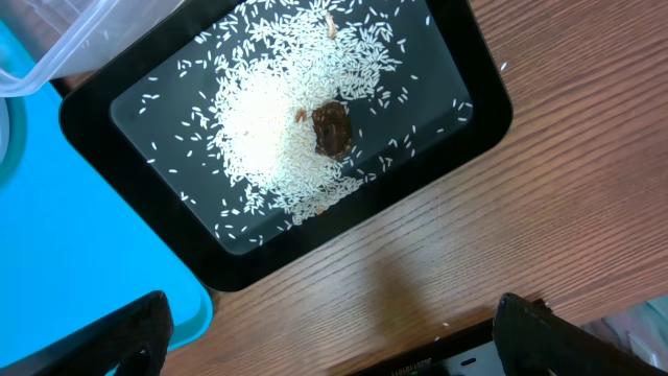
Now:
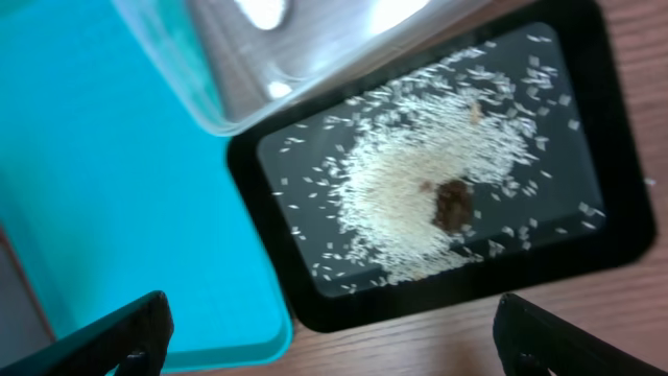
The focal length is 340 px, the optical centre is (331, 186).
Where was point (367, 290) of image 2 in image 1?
[276, 237]
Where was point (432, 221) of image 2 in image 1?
[316, 150]
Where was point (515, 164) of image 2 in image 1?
[381, 73]
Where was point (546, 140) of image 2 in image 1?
[404, 41]
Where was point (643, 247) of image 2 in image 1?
[503, 124]
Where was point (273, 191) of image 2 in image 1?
[146, 159]
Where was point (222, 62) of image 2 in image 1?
[29, 18]
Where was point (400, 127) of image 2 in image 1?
[258, 58]
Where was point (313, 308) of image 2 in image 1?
[224, 270]
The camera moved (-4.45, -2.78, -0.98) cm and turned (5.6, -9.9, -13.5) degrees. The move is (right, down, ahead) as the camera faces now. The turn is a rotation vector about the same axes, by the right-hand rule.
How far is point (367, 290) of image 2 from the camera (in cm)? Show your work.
In image 1: (276, 237)
Lens distortion: small
Without the rotation = (276, 237) rotated by (-5.6, 9.9, 13.5) degrees = (320, 263)
Parallax in x = 320 - 367 = -47 px
Pixels from centre = 320 - 331 = -11 px
Depth = (focal length * move right - pixels from centre * move ahead) / parallax = (340 * (-4.45) - (-11) * (-0.98)) / (-47) = (-1513 - 10.78) / (-47) = -1523.78 / (-47) = 32.4 cm
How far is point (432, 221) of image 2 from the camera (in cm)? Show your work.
In image 1: (316, 150)
Lens distortion: small
Without the rotation = (316, 150) rotated by (-5.6, 9.9, 13.5) degrees = (379, 187)
Parallax in x = 379 - 432 = -53 px
Pixels from centre = 379 - 331 = 48 px
Depth = (focal length * move right - pixels from centre * move ahead) / parallax = (340 * (-4.45) - 48 * (-0.98)) / (-53) = (-1513 - (-47.04)) / (-53) = -1465.96 / (-53) = 27.7 cm
